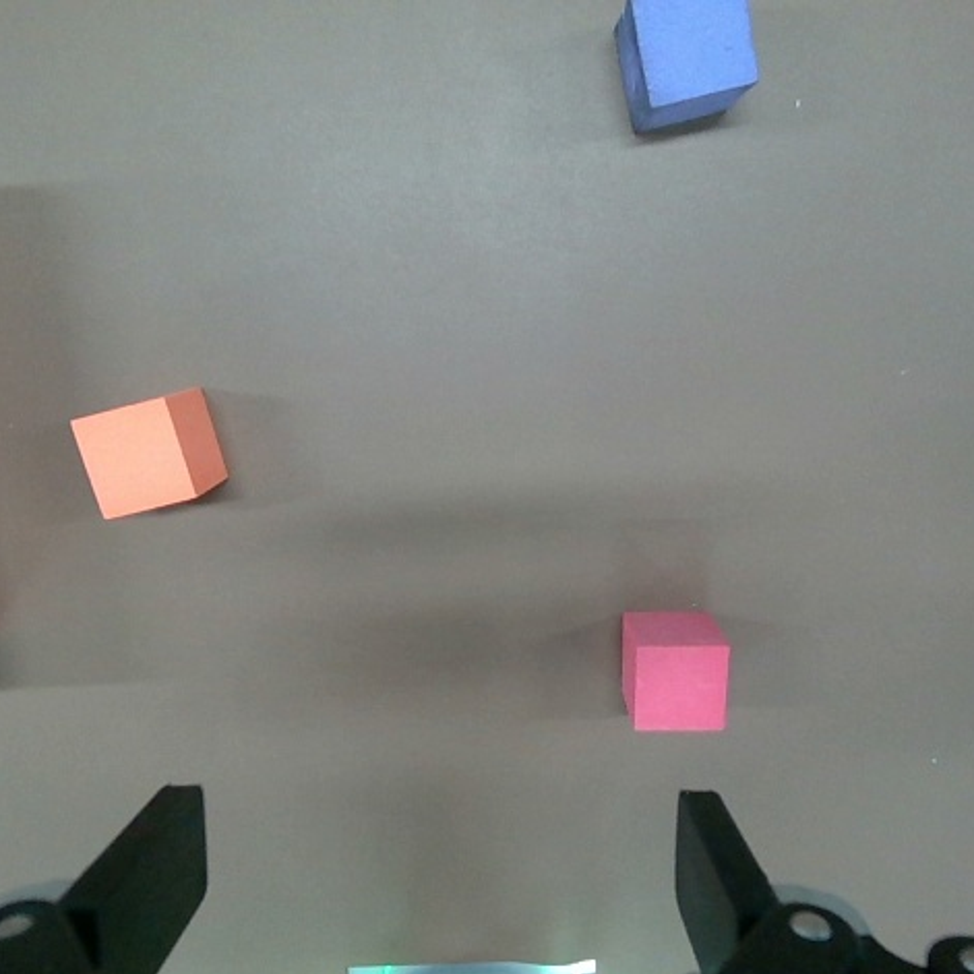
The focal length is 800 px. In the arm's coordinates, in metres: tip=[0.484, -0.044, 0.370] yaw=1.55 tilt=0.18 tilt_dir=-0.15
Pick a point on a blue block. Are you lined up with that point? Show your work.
Blue block: at (683, 50)
Spot straight below the gripper: (490, 448)
Gap right in the picture ≈ 0.107 m
Gap up in the picture ≈ 0.221 m
Picture right, in the arm's axes = (cos(yaw), sin(yaw)) = (cos(1.55), sin(1.55)) = (0.021, 1.000)
Picture up, in the arm's axes = (-sin(yaw), cos(yaw)) = (-1.000, 0.021)
Move = gap right · picture right + gap up · picture up = 0.107 · (0.021, 1.000) + 0.221 · (-1.000, 0.021) = (-0.219, 0.112) m
Target = tip + move = (0.484, -0.044) + (-0.219, 0.112) = (0.265, 0.068) m
Distance to move = √((-0.219)² + 0.112²) = 0.246 m
Lined up (within 0.02 m)? 0.246 ≥ 0.02, so no
